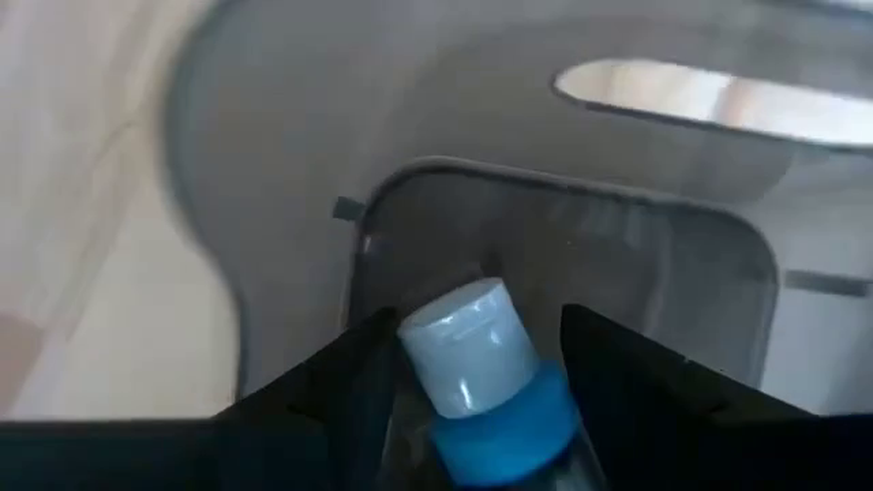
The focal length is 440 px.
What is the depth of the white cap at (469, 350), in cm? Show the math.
Physical size: about 2.6 cm
Endpoints: (444, 296), (496, 406)
Apparent size = sqrt((496 - 444)^2 + (406 - 296)^2) = 122 px
Depth = focal length * physical size / apparent size = 440 * 2.6 / 122 = 9.4 cm
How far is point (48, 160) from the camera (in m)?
0.114
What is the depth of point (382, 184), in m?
0.121
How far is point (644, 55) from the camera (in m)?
0.124
